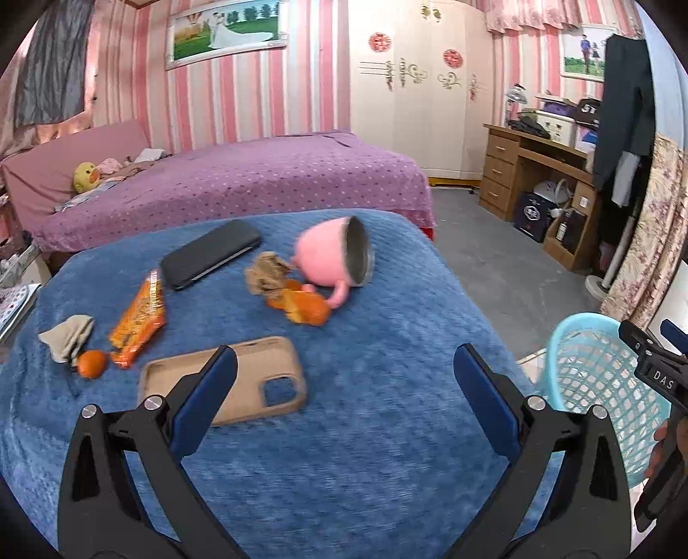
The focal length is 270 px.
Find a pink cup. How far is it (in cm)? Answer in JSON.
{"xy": [331, 258], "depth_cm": 26.7}
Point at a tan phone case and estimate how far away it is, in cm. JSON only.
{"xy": [258, 379], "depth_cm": 20.4}
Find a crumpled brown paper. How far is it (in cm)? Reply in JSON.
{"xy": [267, 273], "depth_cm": 25.8}
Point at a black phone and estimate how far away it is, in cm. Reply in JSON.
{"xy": [211, 254], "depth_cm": 34.2}
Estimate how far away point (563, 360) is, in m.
0.263
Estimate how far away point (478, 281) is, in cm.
118.0
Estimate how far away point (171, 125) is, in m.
2.142
